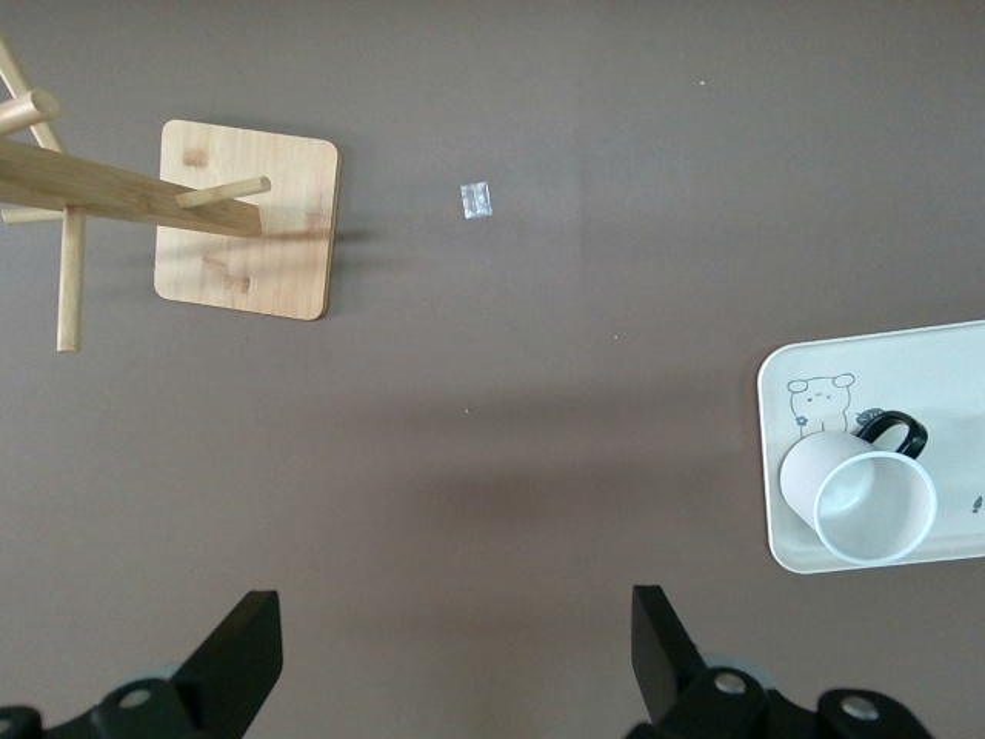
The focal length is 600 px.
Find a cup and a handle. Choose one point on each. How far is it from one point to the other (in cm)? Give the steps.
Cup: at (867, 499), depth ≈ 54.4 cm
Handle: at (887, 419), depth ≈ 51.2 cm
Difference in the image plane ≈ 7.6 cm
Depth difference = 54.4 - 51.2 = 3.2 cm
Total distance = √(difference in the image plane² + depth difference²) = √(7.6² + 3.2²) = 8.2 cm
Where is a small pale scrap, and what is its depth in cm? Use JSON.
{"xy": [477, 207], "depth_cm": 52.6}
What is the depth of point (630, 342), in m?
0.537
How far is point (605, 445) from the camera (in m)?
0.552
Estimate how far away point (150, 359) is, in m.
0.564
